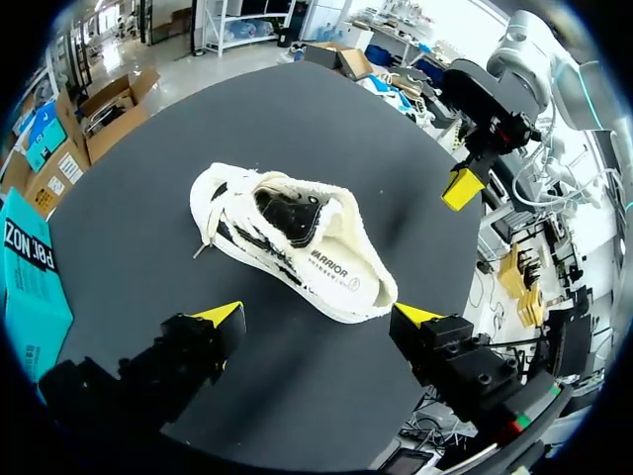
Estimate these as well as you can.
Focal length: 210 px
Between point (x=200, y=298) and the shoe at (x=292, y=242), which is at greater depth? Answer: Point (x=200, y=298), by depth.
Between point (x=484, y=309) and point (x=227, y=243), which is at greater depth? Answer: Point (x=484, y=309), by depth.
Between point (x=446, y=309) and point (x=152, y=222), which is at greater depth? Answer: Point (x=446, y=309), by depth.
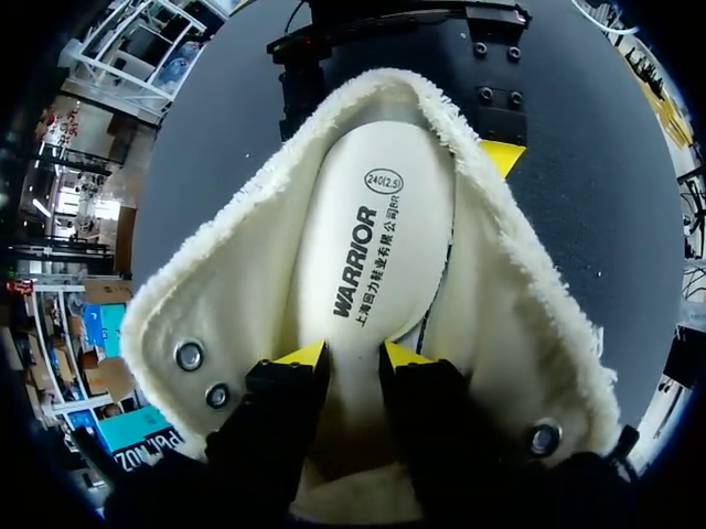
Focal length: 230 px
Between point (x=320, y=256) and point (x=237, y=85), which is at greater depth? Answer: Point (x=237, y=85), by depth.
Between point (x=259, y=106) and the insole at (x=381, y=237), which is at greater depth? Answer: Point (x=259, y=106), by depth.
Between point (x=382, y=154) and point (x=502, y=123), which is at greater depth? Answer: Point (x=382, y=154), by depth.
